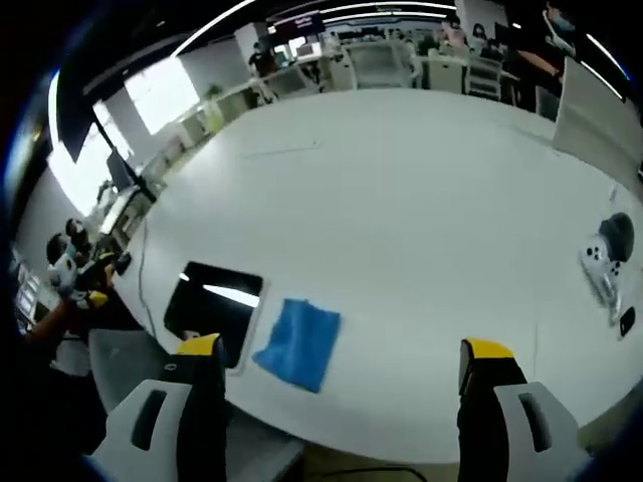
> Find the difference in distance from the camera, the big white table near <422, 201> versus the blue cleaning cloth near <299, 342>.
Roughly 4.3 inches.
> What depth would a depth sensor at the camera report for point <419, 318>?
Roughly 9.5 inches.
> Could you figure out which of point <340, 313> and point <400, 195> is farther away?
Point <400, 195>.
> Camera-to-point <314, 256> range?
Roughly 12.9 inches.
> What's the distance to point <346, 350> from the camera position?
Roughly 9.4 inches.
